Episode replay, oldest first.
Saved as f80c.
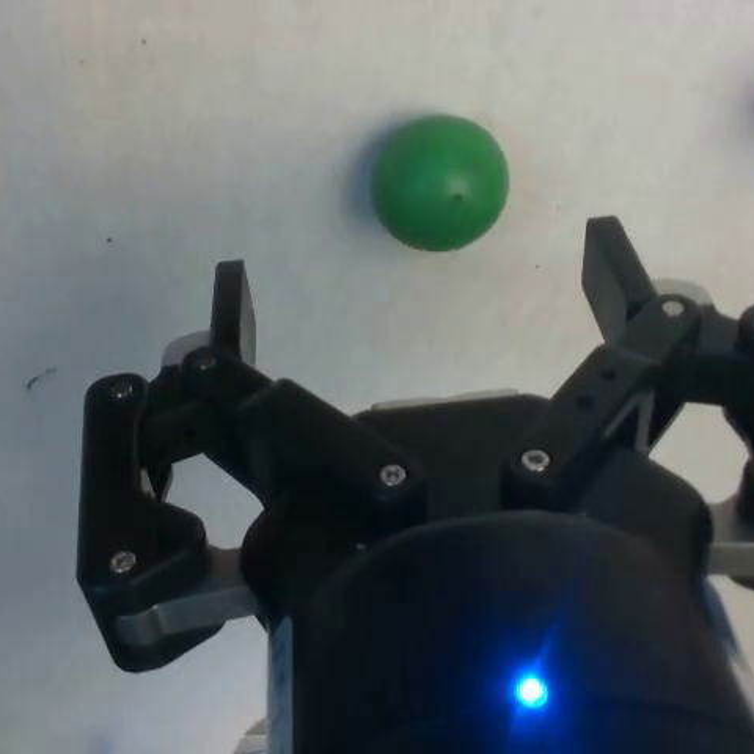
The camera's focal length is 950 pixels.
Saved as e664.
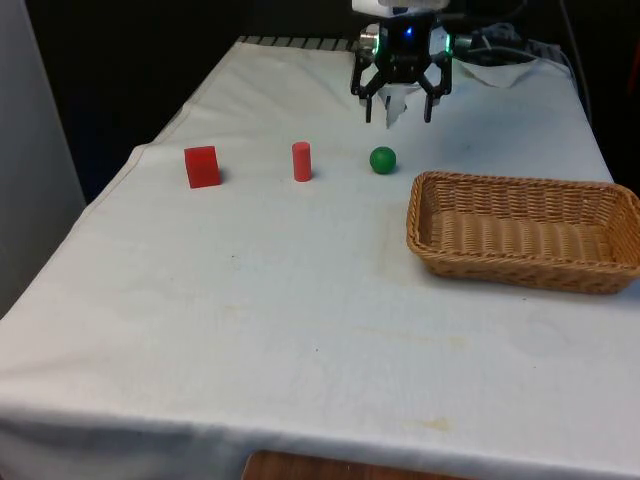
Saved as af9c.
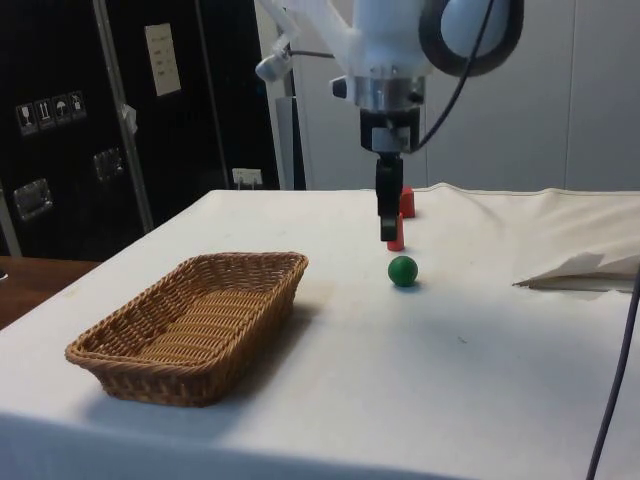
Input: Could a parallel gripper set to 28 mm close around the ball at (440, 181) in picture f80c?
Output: No.
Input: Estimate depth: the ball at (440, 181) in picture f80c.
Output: 298 mm.
